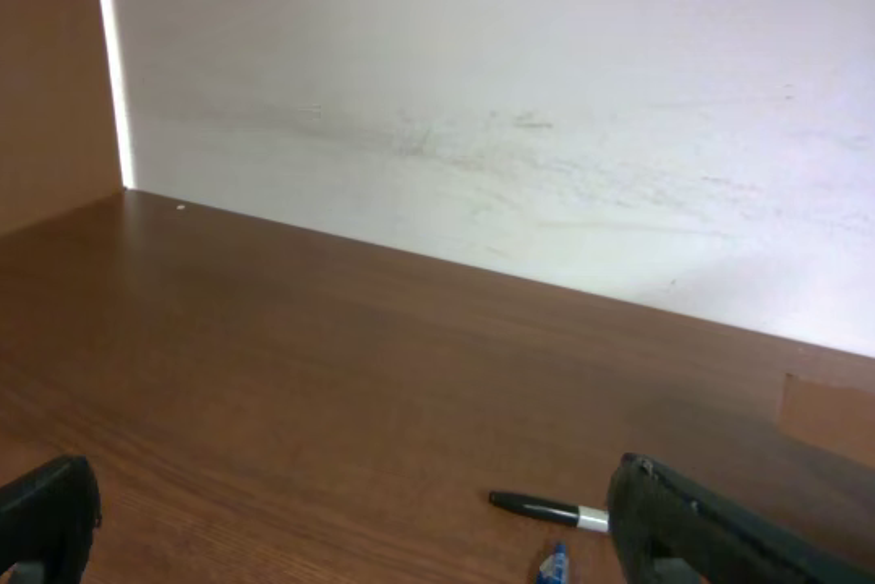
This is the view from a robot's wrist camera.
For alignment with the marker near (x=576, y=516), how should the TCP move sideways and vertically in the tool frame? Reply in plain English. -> About 12.7 cm to the right and 18.0 cm down.
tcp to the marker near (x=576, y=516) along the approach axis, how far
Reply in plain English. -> Close to 14.7 cm.
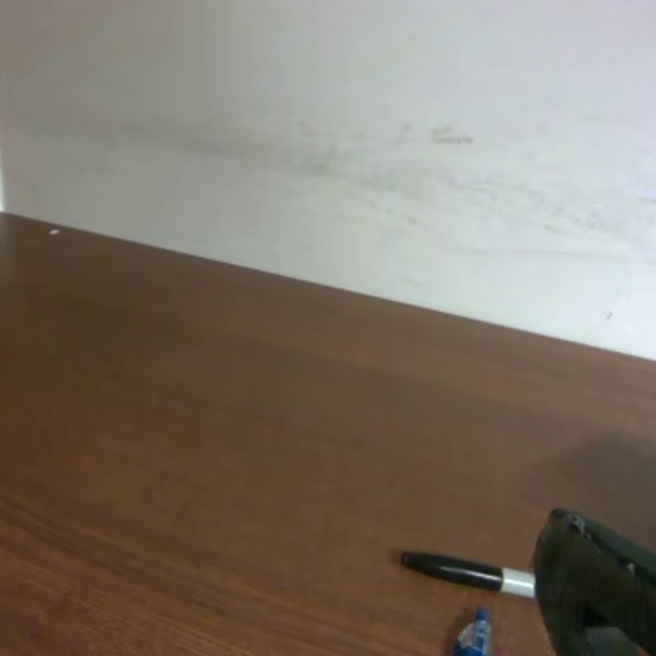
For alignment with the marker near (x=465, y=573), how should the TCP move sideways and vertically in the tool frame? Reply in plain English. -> About 11.1 cm to the right and 17.9 cm down.
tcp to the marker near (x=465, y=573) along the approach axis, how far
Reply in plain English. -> Close to 15.1 cm.
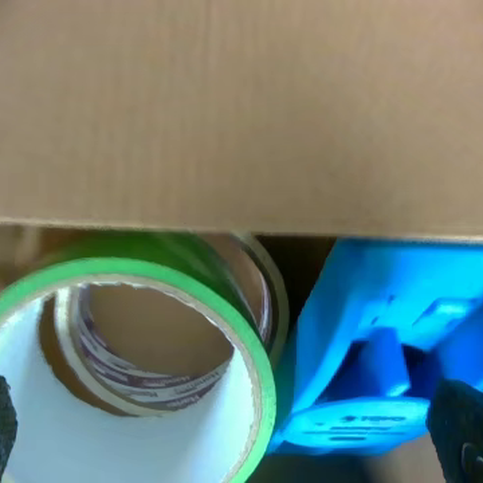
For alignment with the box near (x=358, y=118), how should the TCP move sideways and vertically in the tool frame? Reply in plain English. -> About 2.8 cm to the right and 5.7 cm up.
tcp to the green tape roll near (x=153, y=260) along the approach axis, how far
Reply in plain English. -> Close to 2.6 cm.
